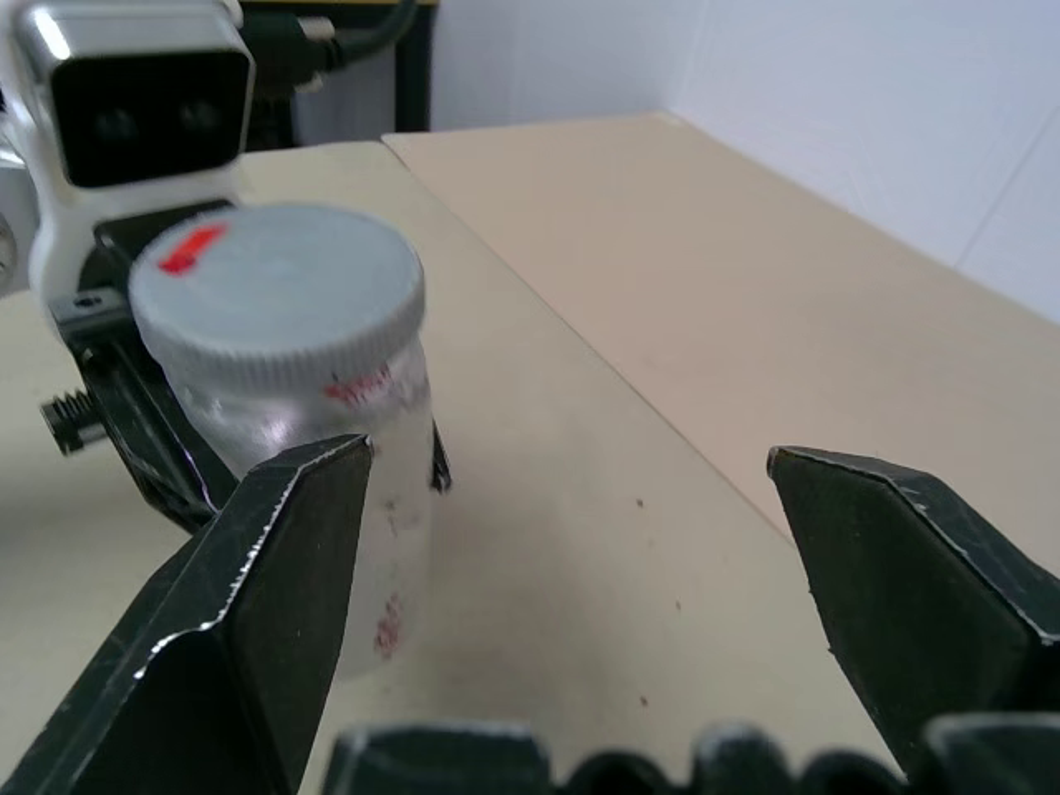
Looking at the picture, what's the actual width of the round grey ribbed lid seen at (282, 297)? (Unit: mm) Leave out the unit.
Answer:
49
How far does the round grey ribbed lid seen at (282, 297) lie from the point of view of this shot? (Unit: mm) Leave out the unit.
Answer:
108
